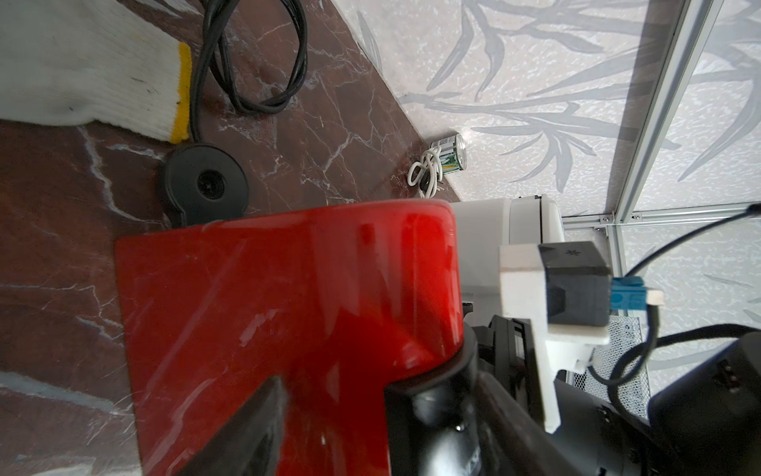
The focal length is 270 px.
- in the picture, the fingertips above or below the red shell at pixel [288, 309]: Below.
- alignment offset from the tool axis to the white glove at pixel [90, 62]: 170 millimeters to the left / 103 millimeters up.
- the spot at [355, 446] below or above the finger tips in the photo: Below.
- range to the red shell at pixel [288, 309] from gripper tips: 41 millimeters.
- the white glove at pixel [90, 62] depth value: 157 millimeters.
